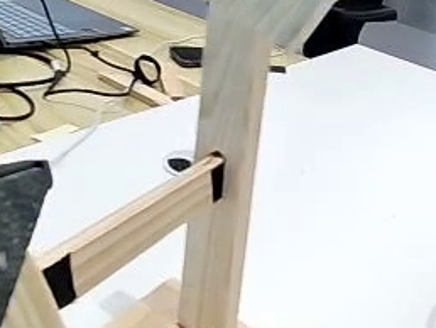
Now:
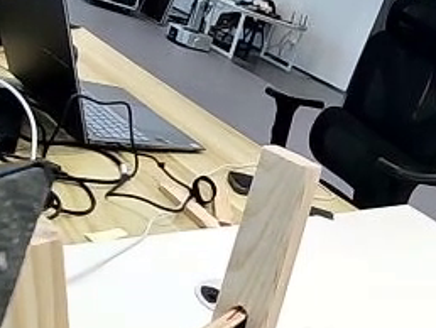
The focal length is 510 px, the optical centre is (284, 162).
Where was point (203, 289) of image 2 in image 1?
[171, 162]
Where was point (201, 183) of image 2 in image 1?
[143, 63]
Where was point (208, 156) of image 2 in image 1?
[144, 36]
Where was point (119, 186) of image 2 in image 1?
[55, 84]
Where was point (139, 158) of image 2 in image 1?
[69, 51]
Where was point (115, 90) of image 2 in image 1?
out of view
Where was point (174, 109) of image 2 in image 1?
out of view
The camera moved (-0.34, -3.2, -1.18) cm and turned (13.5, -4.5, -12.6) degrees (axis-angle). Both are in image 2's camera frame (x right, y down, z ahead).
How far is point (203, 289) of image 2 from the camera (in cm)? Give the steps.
Match in image 1: (171, 162)
Lens distortion: small
With the camera's turn undone = (171, 162) rotated by (-13.5, 4.5, 12.6) degrees = (200, 262)
Shift in y = 262 − 289 = -27 px
Pixels from centre = 262 − 162 = 100 px
Depth = (focal length × move down − pixels from centre × move ahead) / shift = (510 × (-3.2) − 100 × (-1.18)) / (-27) = (-1632 − (-118)) / (-27) = -1514 / (-27) = 56.1 cm
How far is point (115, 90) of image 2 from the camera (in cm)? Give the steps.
Match in image 1: out of view, so can't triangulate
Depth ≈ 116.6 cm
